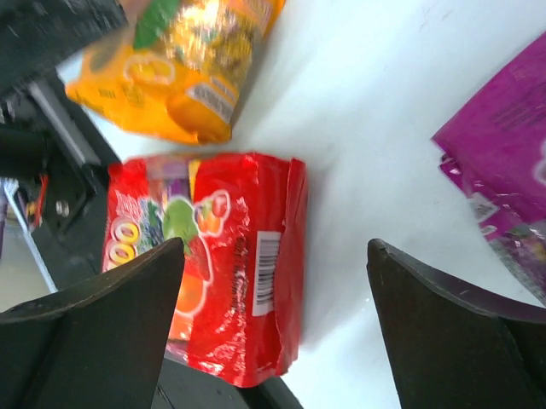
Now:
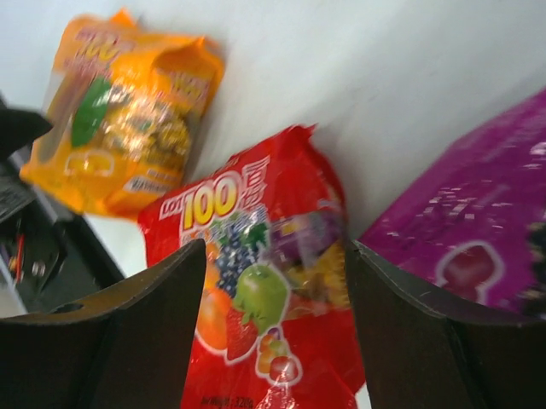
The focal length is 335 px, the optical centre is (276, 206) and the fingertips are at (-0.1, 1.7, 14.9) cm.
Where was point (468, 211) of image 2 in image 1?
out of view
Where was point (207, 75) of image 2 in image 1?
[271, 1]
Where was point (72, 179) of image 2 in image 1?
[129, 85]
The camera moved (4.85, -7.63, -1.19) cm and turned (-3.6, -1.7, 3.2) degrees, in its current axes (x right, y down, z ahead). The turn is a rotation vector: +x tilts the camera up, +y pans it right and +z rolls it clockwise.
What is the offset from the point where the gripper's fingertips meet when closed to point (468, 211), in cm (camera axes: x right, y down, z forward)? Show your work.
Match in image 1: out of view, so can't triangulate
Depth by eye: about 15.3 cm
Right of the camera = (x - centre x) * depth / focal length = (468 - 276) * 15.3 / 335 = 8.8 cm
Down from the camera = (y - centre y) * depth / focal length = (211 - 206) * 15.3 / 335 = 0.2 cm
From the fingertips = (right, down, depth) - fingertips = (8.8, 0.2, 15.3) - (-0.1, 1.7, 14.9) = (8.9, -1.5, 0.4) cm
Would closing now pinch that exact spot? no
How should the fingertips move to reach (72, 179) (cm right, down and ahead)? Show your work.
Match in image 1: (129, 85)
Lens distortion: small
Without the rotation = (129, 85) rotated by (3.6, 1.7, -3.2) degrees = (130, 71)
Shift in y = 71 - 179 = -108 px
Pixels from centre = 71 - 206 = -135 px
Depth = (focal length * move down - pixels from centre * move ahead) / shift = (335 * (-7.63) - (-135) * (-1.19)) / (-108) = (-2556.05 - 160.65) / (-108) = -2716.7 / (-108) = 25.2 cm
Right of the camera: about -15.5 cm
Down from the camera: about -2.1 cm
From the fingertips = (right, down, depth) - fingertips = (-15.5, -2.1, 25.2) - (-0.1, 1.7, 14.9) = (-15.4, -3.8, 10.3) cm
Would closing now pinch that exact spot? no
